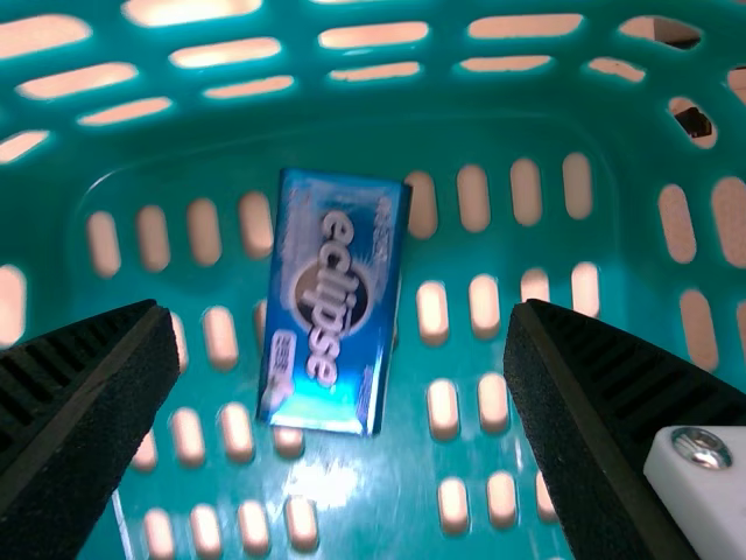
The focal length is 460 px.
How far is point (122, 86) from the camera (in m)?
0.109
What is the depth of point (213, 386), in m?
0.161
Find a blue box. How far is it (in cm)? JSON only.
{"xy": [340, 228], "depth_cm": 13.3}
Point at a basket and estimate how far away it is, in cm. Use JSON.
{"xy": [565, 134], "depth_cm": 15.2}
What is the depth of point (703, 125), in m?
0.118
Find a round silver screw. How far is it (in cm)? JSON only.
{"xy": [695, 443], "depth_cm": 6.3}
